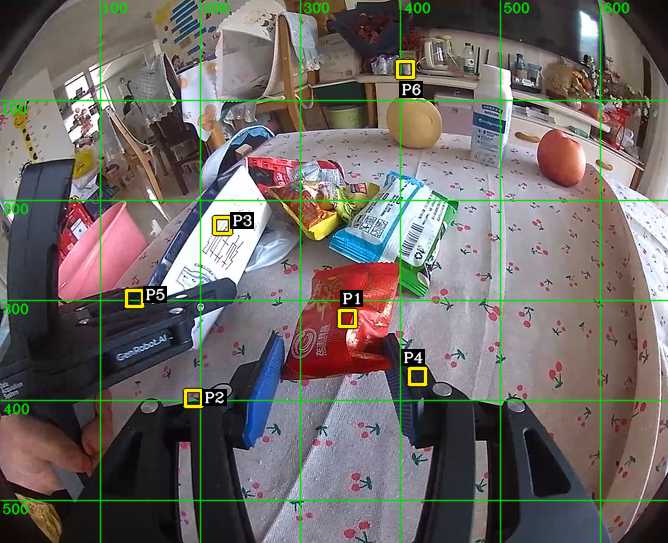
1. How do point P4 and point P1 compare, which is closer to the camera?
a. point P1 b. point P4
b. point P4
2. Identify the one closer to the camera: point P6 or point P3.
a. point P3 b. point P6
a. point P3
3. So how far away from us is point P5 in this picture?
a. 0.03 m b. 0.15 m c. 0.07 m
b. 0.15 m
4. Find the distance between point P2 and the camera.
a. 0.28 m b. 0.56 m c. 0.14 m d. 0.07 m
c. 0.14 m
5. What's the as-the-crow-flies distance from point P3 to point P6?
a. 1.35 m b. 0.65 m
a. 1.35 m
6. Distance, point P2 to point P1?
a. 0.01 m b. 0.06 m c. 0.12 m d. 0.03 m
c. 0.12 m
